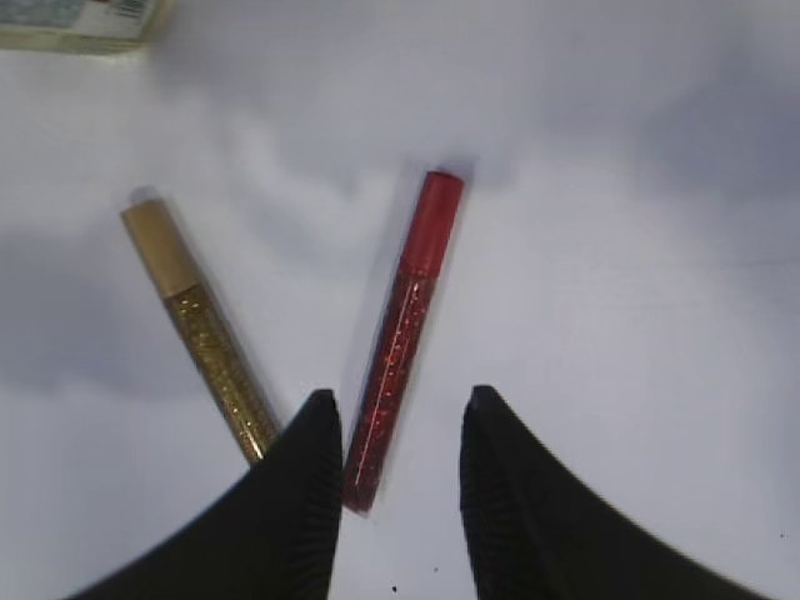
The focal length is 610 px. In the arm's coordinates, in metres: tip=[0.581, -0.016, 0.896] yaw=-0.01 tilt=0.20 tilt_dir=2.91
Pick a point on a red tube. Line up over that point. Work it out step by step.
Red tube: pixel (404, 333)
Spot straight below the gripper: (442, 261)
Gap right in the picture: about -0.012 m
Gap up in the picture: about -0.025 m
Picture right, in the arm's axes = (cos(yaw), sin(yaw)) = (cos(-0.01), sin(-0.01)) = (1.000, -0.010)
Picture up, in the arm's axes = (-sin(yaw), cos(yaw)) = (0.010, 1.000)
Move = gap right * picture right + gap up * picture up = -0.012 * (1.000, -0.010) + (-0.025) * (0.010, 1.000) = (-0.012, -0.025) m
New position = tip + move = (0.581, -0.016) + (-0.012, -0.025) = (0.569, -0.041) m
Distance to move = sqrt((-0.012)^2 + (-0.025)^2) = 0.028 m
Lined up to begin with (within 0.02 m)? 0.028 >= 0.02, so no
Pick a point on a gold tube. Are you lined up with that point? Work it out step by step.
Gold tube: pixel (201, 328)
Spot straight below the gripper: (442, 261)
Gap right in the picture: about -0.083 m
Gap up in the picture: about -0.030 m
Picture right, in the arm's axes = (cos(yaw), sin(yaw)) = (cos(-0.01), sin(-0.01)) = (1.000, -0.010)
Picture up, in the arm's axes = (-sin(yaw), cos(yaw)) = (0.010, 1.000)
Move = gap right * picture right + gap up * picture up = -0.083 * (1.000, -0.010) + (-0.030) * (0.010, 1.000) = (-0.083, -0.029) m
New position = tip + move = (0.581, -0.016) + (-0.083, -0.029) = (0.498, -0.045) m
Distance to move = sqrt((-0.083)^2 + (-0.029)^2) = 0.088 m
Lined up (within 0.02 m)? 0.088 >= 0.02, so no
